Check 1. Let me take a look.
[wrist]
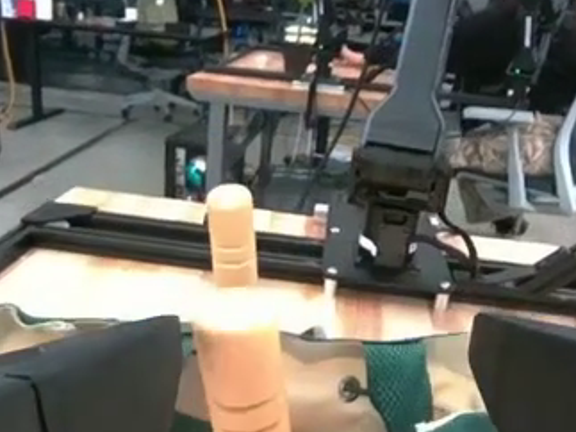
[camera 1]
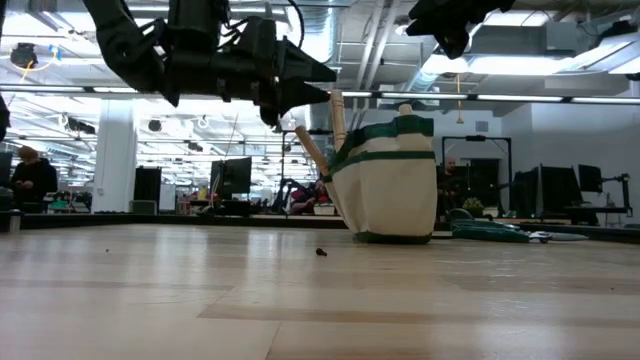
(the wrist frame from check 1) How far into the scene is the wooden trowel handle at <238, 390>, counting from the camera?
4.3in
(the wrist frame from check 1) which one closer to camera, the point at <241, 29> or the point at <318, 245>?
the point at <318, 245>
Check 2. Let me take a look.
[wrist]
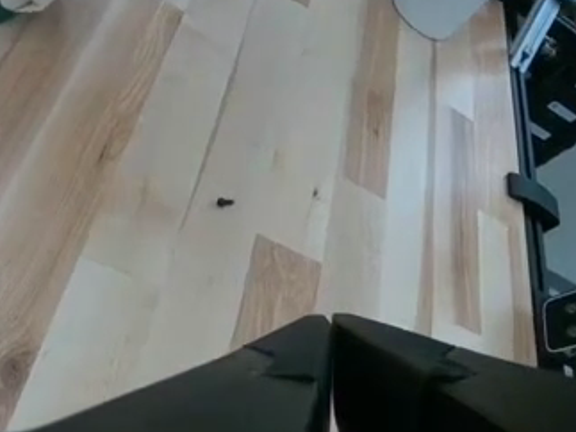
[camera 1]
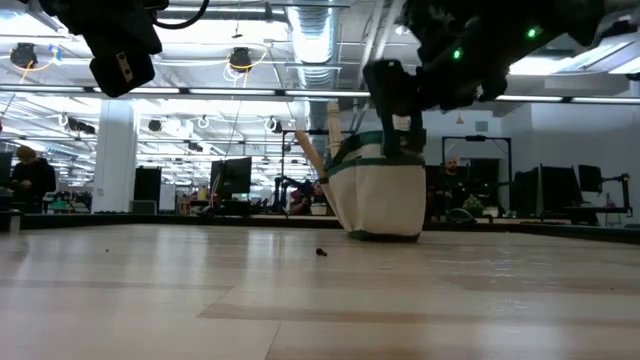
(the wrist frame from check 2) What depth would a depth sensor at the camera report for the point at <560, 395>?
2.4in
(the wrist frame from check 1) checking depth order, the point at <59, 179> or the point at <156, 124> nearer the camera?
the point at <59, 179>
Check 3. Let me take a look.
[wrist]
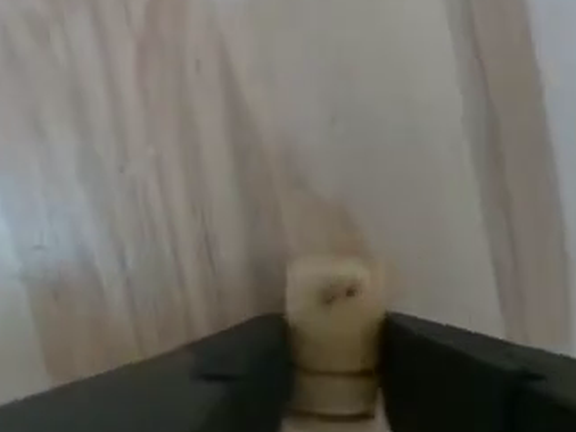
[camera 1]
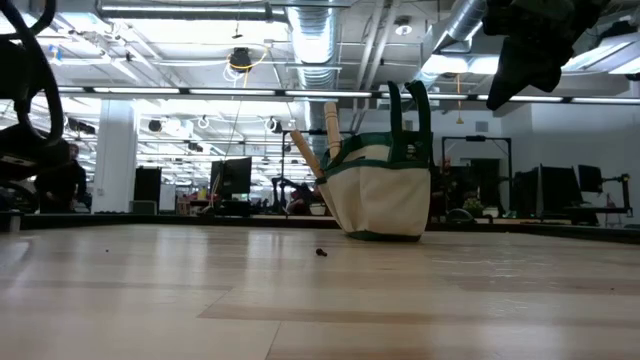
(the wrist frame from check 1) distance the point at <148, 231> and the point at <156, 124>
159.2in
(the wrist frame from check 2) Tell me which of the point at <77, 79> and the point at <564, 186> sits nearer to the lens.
the point at <77, 79>
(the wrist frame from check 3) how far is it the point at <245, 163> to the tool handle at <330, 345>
1.4in
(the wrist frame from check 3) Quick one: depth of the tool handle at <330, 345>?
3.9in
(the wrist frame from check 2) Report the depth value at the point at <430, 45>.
21.5in
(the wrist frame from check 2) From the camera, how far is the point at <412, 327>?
14.5in
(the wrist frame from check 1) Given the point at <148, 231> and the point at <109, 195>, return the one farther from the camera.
the point at <109, 195>
